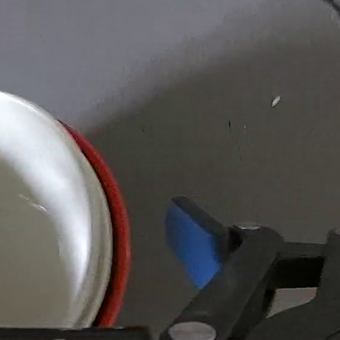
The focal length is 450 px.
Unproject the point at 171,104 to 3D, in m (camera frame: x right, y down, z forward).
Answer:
(0.002, -0.047, 0.327)

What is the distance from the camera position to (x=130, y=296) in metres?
0.28

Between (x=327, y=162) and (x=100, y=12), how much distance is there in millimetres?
222

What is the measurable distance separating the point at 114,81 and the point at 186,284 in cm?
16.0

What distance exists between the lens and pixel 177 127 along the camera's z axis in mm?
319

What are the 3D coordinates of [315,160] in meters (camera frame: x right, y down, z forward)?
(0.101, -0.003, 0.302)

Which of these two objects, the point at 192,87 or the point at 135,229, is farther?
the point at 192,87

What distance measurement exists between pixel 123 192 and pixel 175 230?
17.8cm

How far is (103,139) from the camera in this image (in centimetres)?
32.0

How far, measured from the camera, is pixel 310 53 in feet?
1.09

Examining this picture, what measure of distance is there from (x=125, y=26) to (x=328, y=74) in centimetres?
16.9

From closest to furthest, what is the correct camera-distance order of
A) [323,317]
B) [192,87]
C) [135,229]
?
[323,317] → [135,229] → [192,87]

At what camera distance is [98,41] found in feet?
1.16

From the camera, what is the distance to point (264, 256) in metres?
0.09

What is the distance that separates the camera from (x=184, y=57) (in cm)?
34.1

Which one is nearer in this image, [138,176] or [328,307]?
[328,307]

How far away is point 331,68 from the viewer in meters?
0.33

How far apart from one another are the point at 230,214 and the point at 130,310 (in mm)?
87

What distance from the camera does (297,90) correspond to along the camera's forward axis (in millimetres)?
322

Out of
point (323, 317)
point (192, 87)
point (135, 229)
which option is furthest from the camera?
point (192, 87)

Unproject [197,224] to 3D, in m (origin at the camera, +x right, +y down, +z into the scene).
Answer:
(0.008, 0.014, 0.118)

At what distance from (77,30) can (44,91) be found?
64 millimetres

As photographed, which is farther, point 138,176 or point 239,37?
point 239,37
